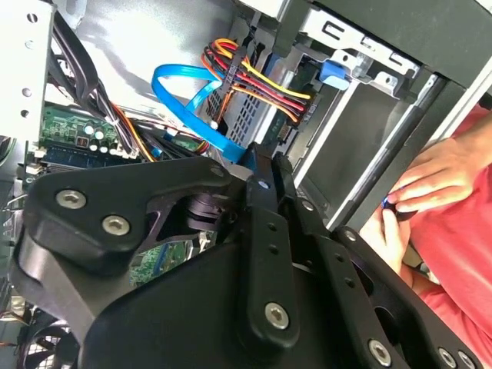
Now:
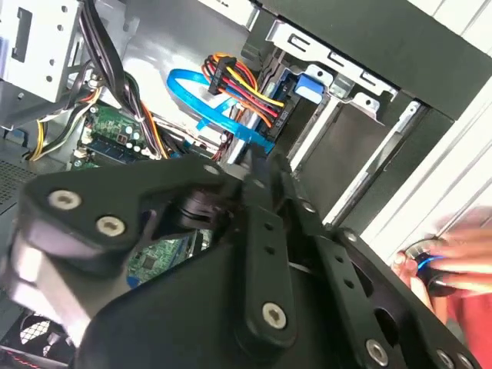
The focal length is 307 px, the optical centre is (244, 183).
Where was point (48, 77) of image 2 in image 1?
[22, 111]
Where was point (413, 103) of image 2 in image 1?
[431, 76]
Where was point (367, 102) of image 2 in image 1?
[387, 80]
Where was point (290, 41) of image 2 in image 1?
[324, 29]
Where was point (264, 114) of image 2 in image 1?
[288, 109]
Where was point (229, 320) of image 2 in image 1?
on the gripper
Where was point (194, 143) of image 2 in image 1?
[178, 135]
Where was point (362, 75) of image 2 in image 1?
[391, 57]
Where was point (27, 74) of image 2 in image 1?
out of view
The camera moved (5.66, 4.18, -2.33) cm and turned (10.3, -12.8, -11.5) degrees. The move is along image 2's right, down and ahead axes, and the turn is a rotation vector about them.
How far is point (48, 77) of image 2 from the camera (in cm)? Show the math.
Match in image 1: (22, 111)
Lens distortion: small
Without the rotation = (22, 111) rotated by (-10.3, 12.8, 11.5) degrees = (128, 142)
Disparity in x = 128 - 48 = 80 px
Pixels from centre = 128 - 244 = -116 px
Depth = (focal length × move right - pixels from centre × move ahead) / disparity = (307 × 5.66 - (-116) × (-2.33)) / 80 = (1737.62 - 270.28) / 80 = 1467.34 / 80 = 18.3 cm
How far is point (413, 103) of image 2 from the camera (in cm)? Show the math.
Match in image 1: (431, 76)
Lens distortion: small
Without the rotation = (431, 76) rotated by (-10.3, 12.8, 11.5) degrees = (547, 172)
Disparity in x = 547 - 413 = 134 px
Pixels from centre = 547 - 244 = 303 px
Depth = (focal length × move right - pixels from centre × move ahead) / disparity = (307 × 5.66 - 303 × (-2.33)) / 134 = (1737.62 - (-705.99)) / 134 = 2443.61 / 134 = 18.2 cm
